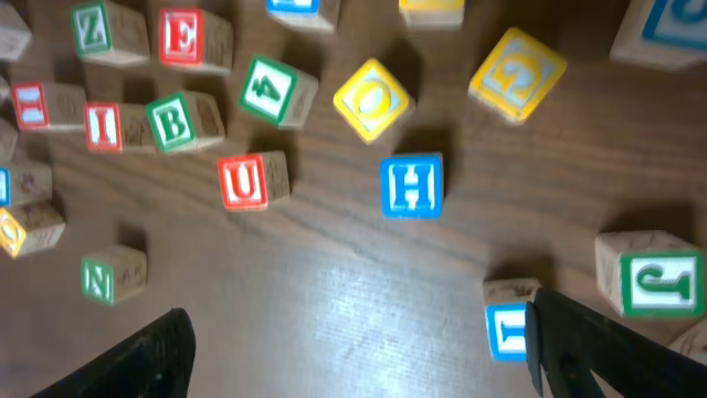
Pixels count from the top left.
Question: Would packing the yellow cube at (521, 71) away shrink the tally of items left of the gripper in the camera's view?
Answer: No

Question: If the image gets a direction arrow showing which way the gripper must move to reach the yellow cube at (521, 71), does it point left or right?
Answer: Right

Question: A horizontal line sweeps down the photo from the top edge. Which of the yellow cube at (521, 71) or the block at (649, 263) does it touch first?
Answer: The yellow cube

